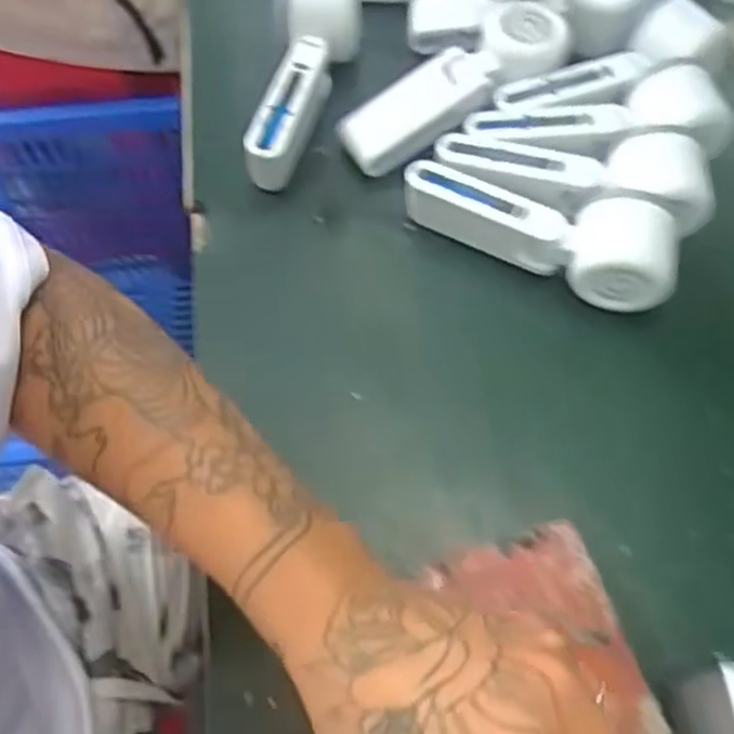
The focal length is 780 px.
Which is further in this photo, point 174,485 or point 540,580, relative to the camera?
point 540,580

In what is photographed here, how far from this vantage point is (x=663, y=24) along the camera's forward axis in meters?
0.53

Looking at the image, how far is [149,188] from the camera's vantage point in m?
1.08

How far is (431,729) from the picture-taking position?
25.1cm

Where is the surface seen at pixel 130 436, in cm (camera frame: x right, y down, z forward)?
(-9.6, 2.8, 31.9)

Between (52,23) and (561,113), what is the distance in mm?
692

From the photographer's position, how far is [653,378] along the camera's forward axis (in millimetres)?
473

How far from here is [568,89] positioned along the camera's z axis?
514 millimetres

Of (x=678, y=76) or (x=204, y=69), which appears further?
(x=204, y=69)

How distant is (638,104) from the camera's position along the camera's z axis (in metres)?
0.50

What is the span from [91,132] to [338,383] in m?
0.70

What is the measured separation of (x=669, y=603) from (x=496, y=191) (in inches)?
10.09

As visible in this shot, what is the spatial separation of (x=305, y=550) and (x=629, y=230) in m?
0.27

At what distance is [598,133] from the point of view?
19.49 inches

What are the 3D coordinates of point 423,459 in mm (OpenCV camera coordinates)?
(34, 56, 474)

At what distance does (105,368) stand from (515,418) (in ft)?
0.81

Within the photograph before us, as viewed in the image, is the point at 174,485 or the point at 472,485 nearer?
the point at 174,485

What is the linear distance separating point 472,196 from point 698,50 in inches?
7.88

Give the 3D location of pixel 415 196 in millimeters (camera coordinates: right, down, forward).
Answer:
(30, -106, 485)

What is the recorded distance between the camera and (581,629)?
0.37 m

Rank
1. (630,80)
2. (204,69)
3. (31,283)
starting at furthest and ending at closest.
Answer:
(204,69) > (630,80) > (31,283)

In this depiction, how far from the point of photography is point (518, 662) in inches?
10.41

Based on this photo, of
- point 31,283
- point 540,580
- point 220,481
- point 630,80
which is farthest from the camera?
point 630,80
